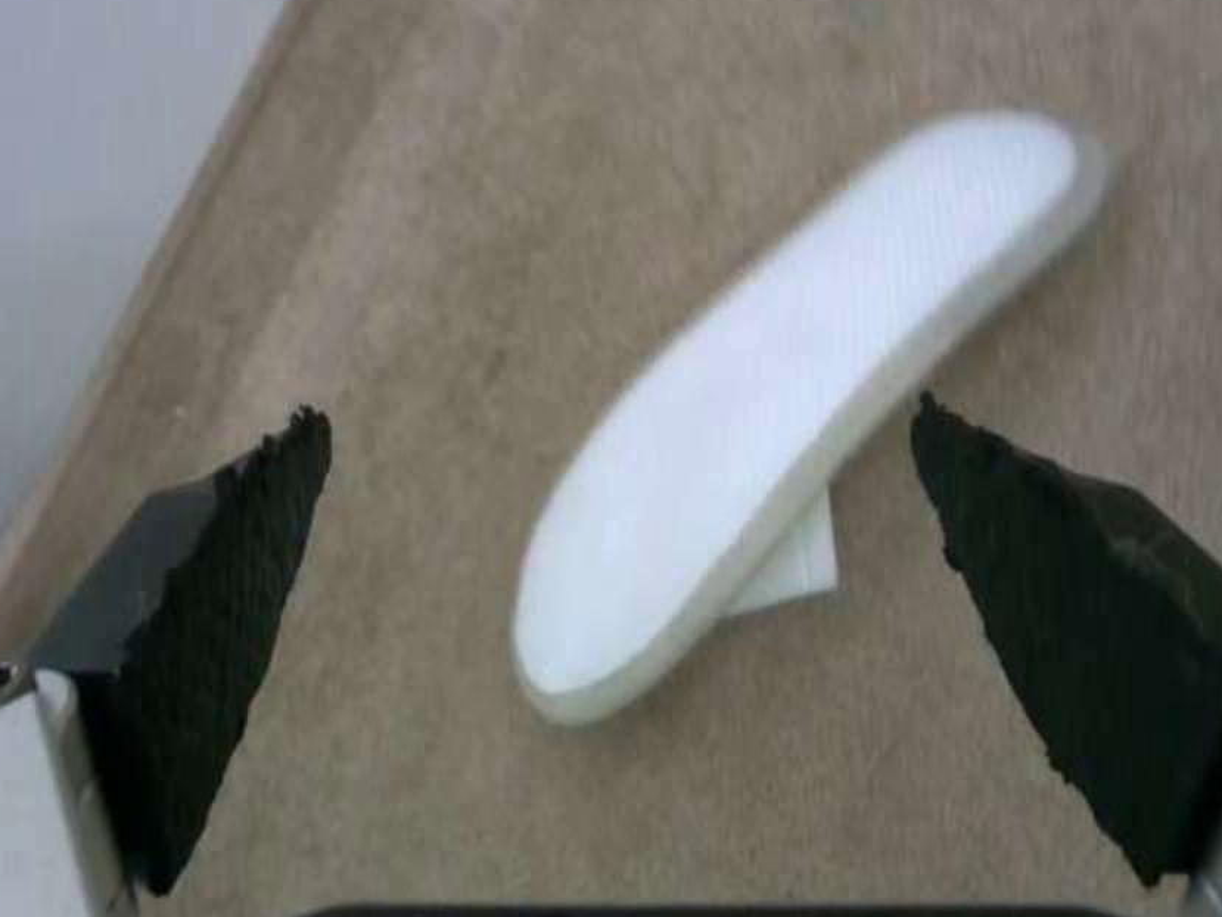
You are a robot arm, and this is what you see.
* **the flat white slipper at (804, 392)_width:** 8.1 centimeters
* **depth of the flat white slipper at (804, 392):** 25.2 centimeters
